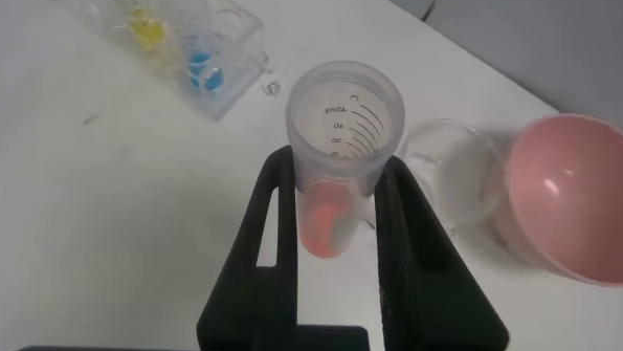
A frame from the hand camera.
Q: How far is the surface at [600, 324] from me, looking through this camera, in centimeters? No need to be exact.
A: I'd estimate 33 centimeters.
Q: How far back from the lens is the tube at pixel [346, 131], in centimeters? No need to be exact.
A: Depth: 12 centimeters.
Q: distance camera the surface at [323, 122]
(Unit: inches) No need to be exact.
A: I'd estimate 5 inches.
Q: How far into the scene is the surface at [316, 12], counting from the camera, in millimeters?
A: Roughly 408 millimeters.
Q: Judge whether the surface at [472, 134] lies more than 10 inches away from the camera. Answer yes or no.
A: Yes
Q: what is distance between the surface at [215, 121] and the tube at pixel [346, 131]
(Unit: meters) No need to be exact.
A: ~0.25 meters
